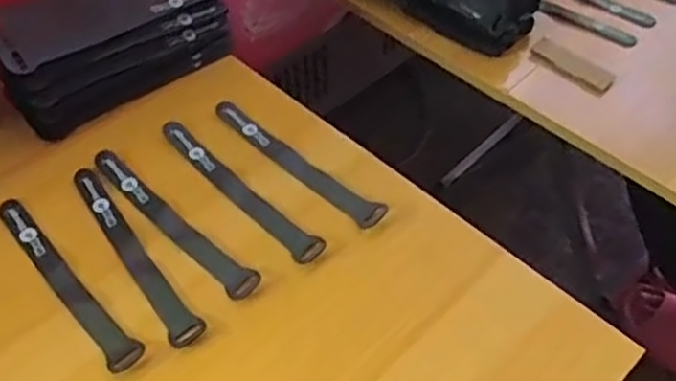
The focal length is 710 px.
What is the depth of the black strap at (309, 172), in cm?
60.3
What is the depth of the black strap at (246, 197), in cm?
58.7
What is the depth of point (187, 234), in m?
0.559
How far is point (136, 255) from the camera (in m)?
0.545
